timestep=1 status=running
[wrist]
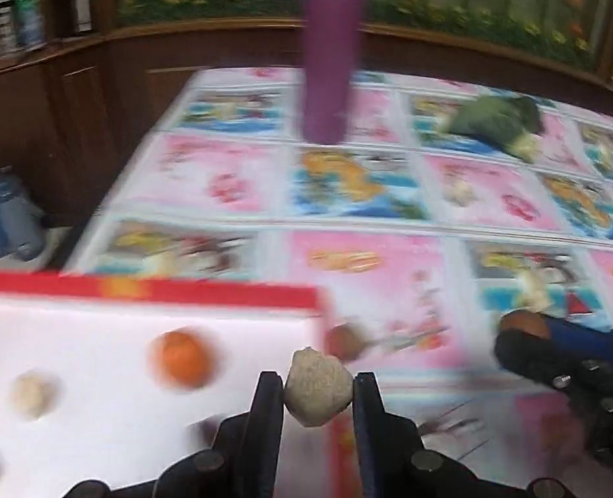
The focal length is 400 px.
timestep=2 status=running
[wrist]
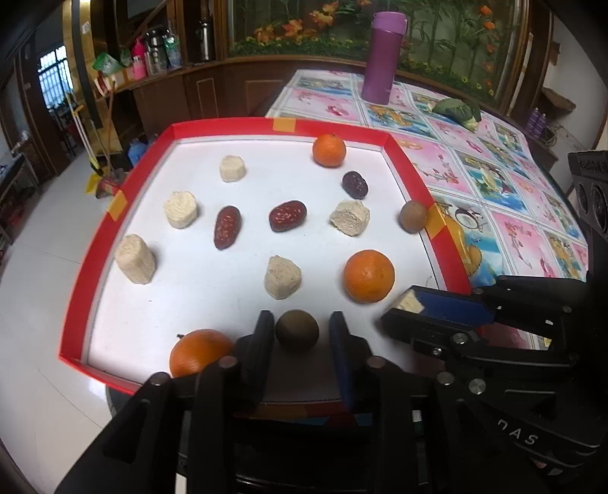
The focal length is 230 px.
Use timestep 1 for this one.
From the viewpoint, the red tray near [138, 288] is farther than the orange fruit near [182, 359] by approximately 0.04 metres.
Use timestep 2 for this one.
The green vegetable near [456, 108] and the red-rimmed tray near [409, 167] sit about 0.42 metres from each other.
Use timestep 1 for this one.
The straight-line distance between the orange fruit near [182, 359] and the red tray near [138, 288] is 0.07 metres.
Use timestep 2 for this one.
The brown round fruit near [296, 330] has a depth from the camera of 0.11 metres.
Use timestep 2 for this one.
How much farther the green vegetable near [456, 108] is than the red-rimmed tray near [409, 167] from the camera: 0.19 metres.
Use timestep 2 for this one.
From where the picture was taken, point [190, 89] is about 0.98 metres away.
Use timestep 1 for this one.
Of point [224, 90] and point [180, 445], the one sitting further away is point [224, 90].
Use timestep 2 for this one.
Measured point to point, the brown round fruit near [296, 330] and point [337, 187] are 0.14 metres apart.
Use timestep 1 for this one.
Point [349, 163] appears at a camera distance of 0.41 metres.
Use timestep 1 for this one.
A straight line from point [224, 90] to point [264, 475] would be 0.55 metres long.
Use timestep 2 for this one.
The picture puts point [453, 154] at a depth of 0.29 metres.
